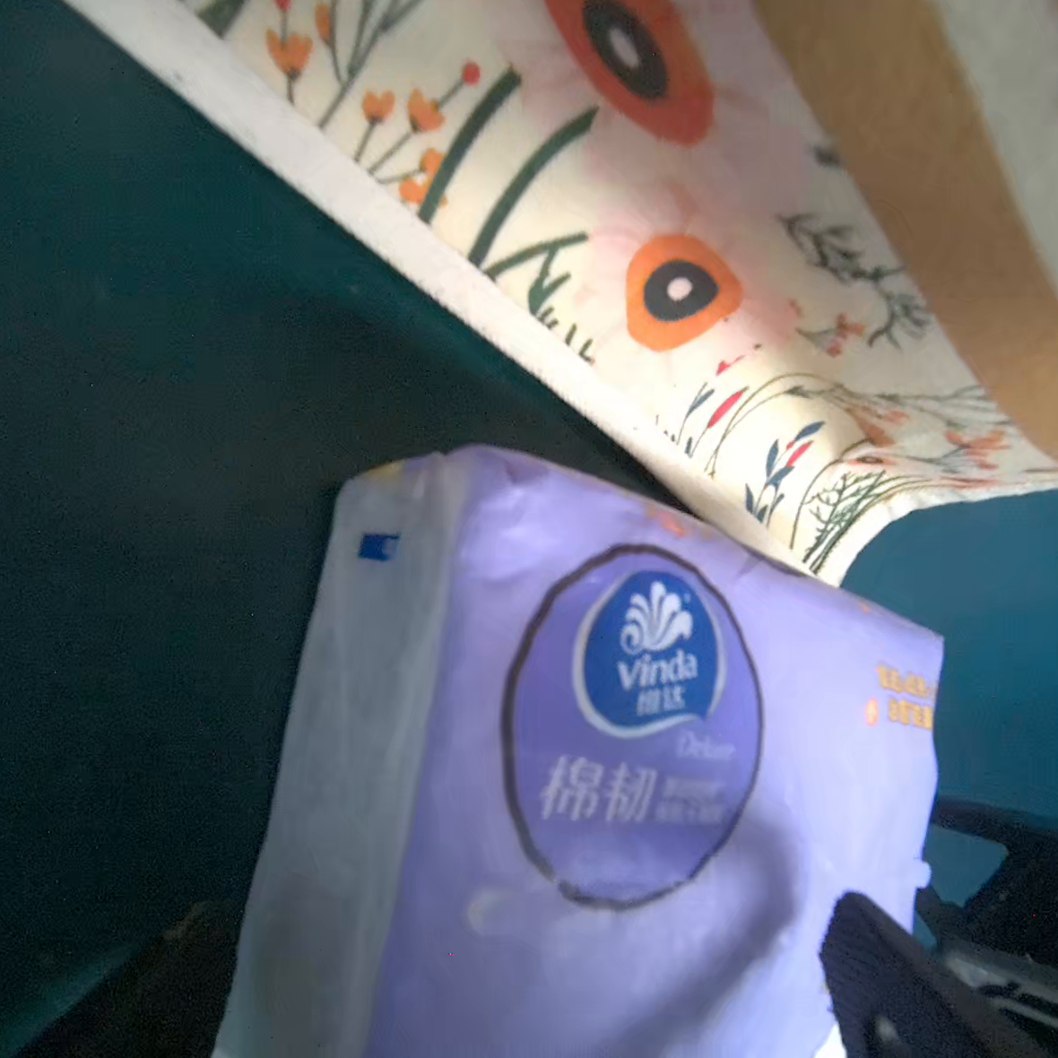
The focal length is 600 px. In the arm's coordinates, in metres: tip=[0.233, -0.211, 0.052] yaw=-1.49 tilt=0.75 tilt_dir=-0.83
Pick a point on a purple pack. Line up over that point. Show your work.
Purple pack: pixel (608, 741)
Going straight down, the gripper lands at: (533, 877)
Offset right in the image: about 0.002 m
Offset up in the image: about 0.024 m
Image right, in the arm's axes = (cos(yaw), sin(yaw)) = (cos(-1.49), sin(-1.49)) = (0.081, -0.997)
Image up, in the arm's axes = (-sin(yaw), cos(yaw)) = (0.997, 0.081)
Move = offset right * image right + offset up * image up = 0.002 * (0.081, -0.997) + 0.024 * (0.997, 0.081) = (0.024, 0.000) m
Target = tip + move = (0.233, -0.211) + (0.024, 0.000) = (0.257, -0.211) m
Length of the move = sqrt(0.024^2 + 0.000^2) = 0.024 m
Lined up before moving (within 0.02 m)? 0.024 >= 0.02, so no
